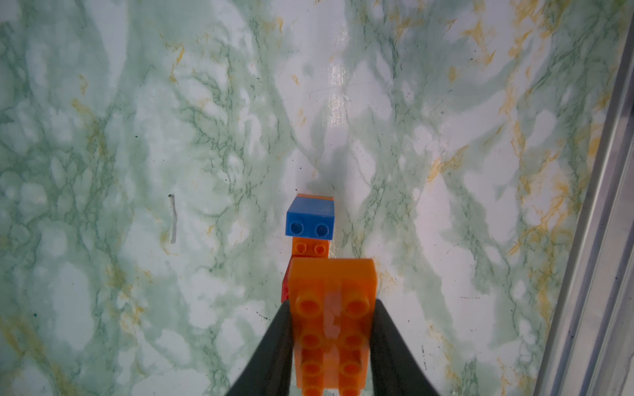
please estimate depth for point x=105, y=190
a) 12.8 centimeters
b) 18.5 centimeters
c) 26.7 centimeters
b
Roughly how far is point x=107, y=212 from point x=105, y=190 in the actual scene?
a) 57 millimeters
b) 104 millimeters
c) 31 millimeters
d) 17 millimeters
d
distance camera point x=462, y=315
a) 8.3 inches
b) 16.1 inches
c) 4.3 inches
a
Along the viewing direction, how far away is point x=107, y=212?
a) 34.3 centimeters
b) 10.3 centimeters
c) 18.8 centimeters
c
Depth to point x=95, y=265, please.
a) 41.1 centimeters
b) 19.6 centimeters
b
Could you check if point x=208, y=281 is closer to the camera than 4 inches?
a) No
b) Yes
a
